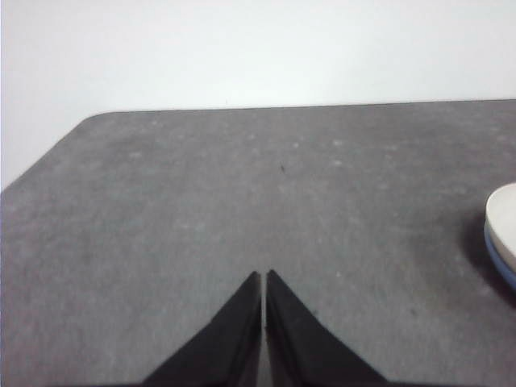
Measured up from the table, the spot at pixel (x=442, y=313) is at 0.0 centimetres.
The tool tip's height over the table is 12.8 centimetres.
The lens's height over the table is 21.6 centimetres.
